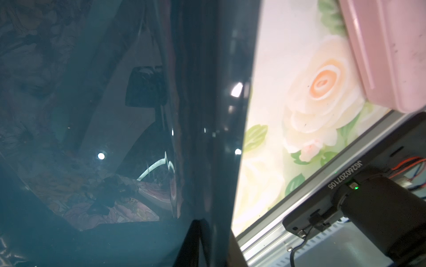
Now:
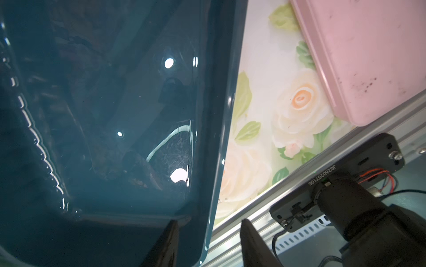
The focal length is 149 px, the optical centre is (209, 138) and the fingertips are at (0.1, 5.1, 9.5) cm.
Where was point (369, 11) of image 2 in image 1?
out of view
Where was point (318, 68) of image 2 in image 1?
[351, 32]
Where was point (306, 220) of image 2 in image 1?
[327, 227]
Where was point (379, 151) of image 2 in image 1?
[416, 137]
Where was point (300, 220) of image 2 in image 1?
[320, 228]
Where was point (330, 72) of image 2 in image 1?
[381, 36]
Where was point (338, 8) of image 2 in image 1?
out of view
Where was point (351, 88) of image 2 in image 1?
[412, 59]
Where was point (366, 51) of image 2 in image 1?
out of view
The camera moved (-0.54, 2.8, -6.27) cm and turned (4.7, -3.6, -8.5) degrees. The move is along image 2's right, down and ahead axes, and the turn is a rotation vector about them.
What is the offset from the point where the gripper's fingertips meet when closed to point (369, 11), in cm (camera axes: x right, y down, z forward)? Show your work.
In image 1: out of view, so can't triangulate
Depth by eye ≈ 12.8 cm
Right of the camera ≈ 13.8 cm
Down from the camera ≈ -10.2 cm
From the fingertips = (right, down, depth) - fingertips = (13.8, -10.2, 12.8) - (0.1, 5.1, 9.5) = (13.7, -15.3, 3.3) cm
Would closing now pinch that exact spot? no
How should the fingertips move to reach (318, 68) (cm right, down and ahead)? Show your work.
In image 1: (351, 32)
Lens distortion: small
Corrected for the turn = (351, 32) rotated by (-4.7, 3.6, 8.5) degrees = (376, 66)
Parallax in x = 376 - 318 = 58 px
Pixels from centre = 376 - 209 = 167 px
Depth = (focal length × move right - pixels from centre × move ahead) / parallax = (149 × (-0.54) - 167 × (-6.27)) / 58 = (-80.46 - (-1047.09)) / 58 = 966.63 / 58 = 16.7 cm
Right of the camera ≈ 12.2 cm
Down from the camera ≈ -7.4 cm
From the fingertips = (right, down, depth) - fingertips = (12.2, -7.4, 16.7) - (0.1, 5.1, 9.5) = (12.1, -12.5, 7.2) cm
Would closing now pinch that exact spot? no
